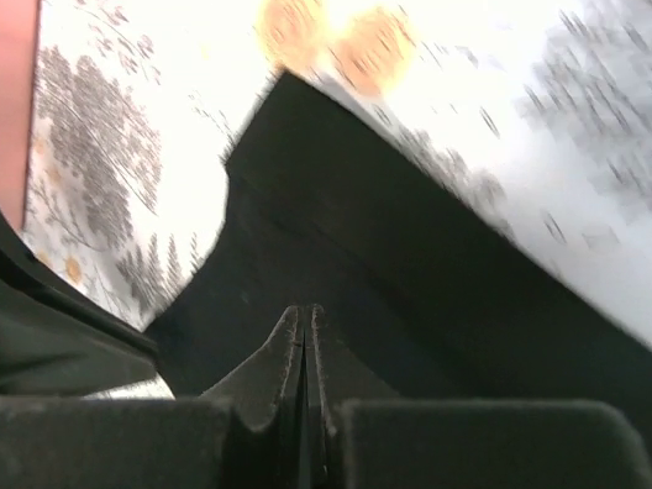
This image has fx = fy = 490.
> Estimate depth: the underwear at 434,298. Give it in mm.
about 160 millimetres
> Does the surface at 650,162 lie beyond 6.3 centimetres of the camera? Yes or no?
yes
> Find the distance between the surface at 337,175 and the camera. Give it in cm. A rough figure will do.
about 18 centimetres
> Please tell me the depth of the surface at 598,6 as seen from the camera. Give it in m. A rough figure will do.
about 0.12 metres
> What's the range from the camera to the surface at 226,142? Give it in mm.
about 218 millimetres
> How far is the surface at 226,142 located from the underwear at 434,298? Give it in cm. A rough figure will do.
about 12 centimetres
